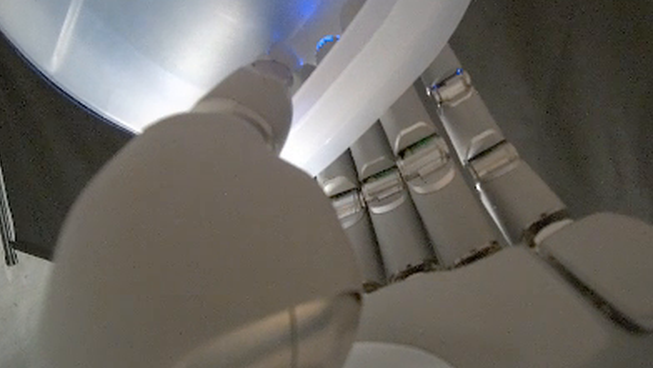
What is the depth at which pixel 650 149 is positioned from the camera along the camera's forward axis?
442 mm

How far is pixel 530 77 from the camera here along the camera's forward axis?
46.7 centimetres

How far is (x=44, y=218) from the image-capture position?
952 mm

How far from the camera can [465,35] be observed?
48.5 cm

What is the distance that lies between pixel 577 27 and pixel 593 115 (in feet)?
0.351

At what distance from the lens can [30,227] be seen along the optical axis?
38.73 inches

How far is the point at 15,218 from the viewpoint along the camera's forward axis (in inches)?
39.49

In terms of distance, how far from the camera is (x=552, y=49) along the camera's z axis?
1.483 ft

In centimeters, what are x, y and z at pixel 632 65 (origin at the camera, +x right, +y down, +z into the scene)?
(38.9, -13.8, 42.9)

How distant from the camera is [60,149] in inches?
33.82

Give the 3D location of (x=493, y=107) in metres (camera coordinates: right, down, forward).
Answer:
(0.234, -0.098, 0.490)

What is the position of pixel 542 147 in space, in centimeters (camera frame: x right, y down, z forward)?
(29.8, -4.6, 47.9)

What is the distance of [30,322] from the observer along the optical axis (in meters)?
1.240
